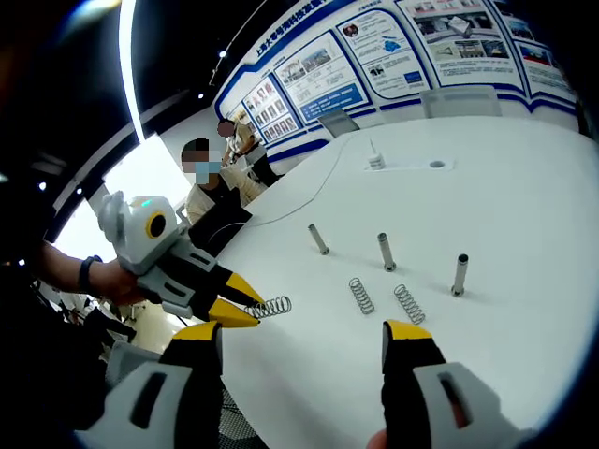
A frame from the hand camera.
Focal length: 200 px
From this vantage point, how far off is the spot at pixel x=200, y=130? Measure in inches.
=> Roughly 150.7 inches.
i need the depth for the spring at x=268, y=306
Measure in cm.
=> The camera is 18.7 centimetres from the spring at x=268, y=306.
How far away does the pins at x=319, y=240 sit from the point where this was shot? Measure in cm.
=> Somewhere near 32.5 centimetres.
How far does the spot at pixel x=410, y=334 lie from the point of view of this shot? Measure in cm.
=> The camera is 7.9 centimetres from the spot at pixel x=410, y=334.
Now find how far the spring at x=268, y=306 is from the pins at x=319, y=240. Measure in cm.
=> 16.3 centimetres or so.
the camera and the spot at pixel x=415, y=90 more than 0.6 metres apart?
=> yes
